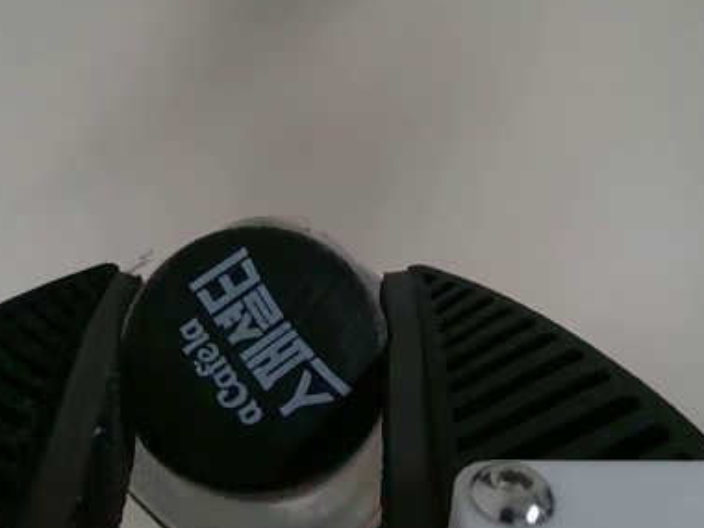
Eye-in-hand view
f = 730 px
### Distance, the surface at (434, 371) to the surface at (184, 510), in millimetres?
around 53 mm

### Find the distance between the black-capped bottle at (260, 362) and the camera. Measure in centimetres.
around 10.4 cm

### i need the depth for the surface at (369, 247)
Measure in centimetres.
around 33.2 cm

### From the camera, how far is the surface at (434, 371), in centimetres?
around 9.7 cm

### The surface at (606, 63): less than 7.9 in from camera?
no

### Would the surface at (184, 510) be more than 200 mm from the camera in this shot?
no

